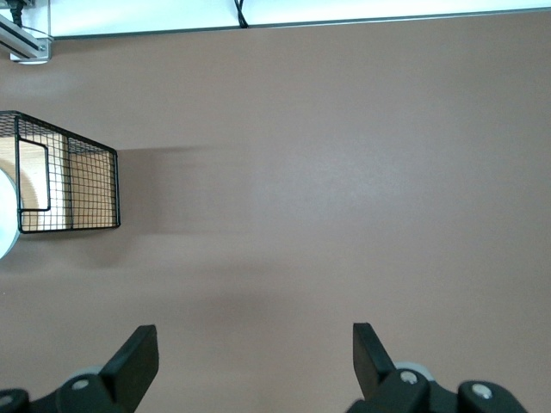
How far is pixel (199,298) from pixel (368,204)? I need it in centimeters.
around 38 cm

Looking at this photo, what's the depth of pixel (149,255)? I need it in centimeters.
around 67 cm

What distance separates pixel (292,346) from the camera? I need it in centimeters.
around 65 cm

